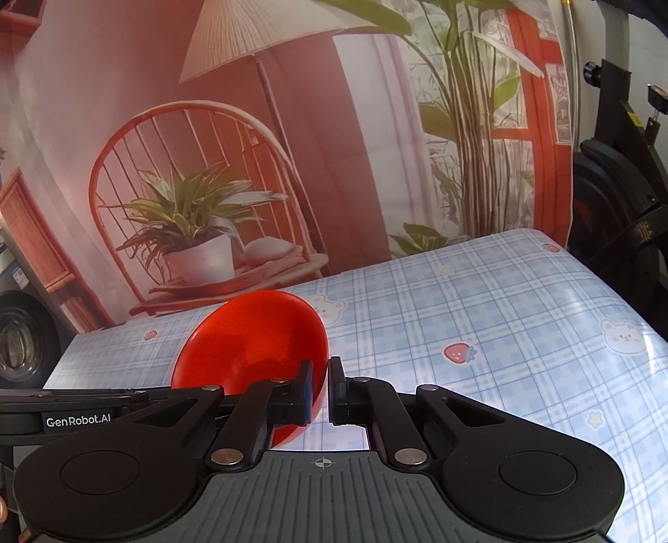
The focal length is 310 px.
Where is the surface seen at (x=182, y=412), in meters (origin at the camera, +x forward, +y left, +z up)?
(0.078, 0.039, -0.034)

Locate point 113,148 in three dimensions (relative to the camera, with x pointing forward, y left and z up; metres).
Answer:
(0.392, 0.339, 0.238)

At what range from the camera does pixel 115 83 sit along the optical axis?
0.325 meters

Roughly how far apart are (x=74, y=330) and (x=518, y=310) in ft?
3.165

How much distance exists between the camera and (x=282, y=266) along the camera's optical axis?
21.54 inches

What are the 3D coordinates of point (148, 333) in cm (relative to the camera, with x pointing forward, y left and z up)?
(46.0, 28.2, -6.8)

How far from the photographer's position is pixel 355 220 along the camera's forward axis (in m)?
0.500

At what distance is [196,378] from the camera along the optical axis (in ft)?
0.602

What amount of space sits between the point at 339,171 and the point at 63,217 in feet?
1.809

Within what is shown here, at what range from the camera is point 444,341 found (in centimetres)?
27.8

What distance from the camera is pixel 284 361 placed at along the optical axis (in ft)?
0.630

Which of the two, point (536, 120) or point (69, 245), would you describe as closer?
point (536, 120)

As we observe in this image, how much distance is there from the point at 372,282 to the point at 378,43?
1.086 feet

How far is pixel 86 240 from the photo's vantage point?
0.502 metres

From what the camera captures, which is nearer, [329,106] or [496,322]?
[496,322]

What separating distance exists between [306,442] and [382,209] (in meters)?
0.371

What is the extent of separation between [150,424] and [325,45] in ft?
1.462

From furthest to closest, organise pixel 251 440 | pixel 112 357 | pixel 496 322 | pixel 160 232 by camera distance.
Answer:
pixel 160 232 > pixel 112 357 > pixel 496 322 > pixel 251 440

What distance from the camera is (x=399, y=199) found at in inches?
18.52

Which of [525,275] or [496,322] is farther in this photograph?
[525,275]

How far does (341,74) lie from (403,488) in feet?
1.466

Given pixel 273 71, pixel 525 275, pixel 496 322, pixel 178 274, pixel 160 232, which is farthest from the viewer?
pixel 178 274

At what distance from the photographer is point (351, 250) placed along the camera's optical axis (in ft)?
1.764
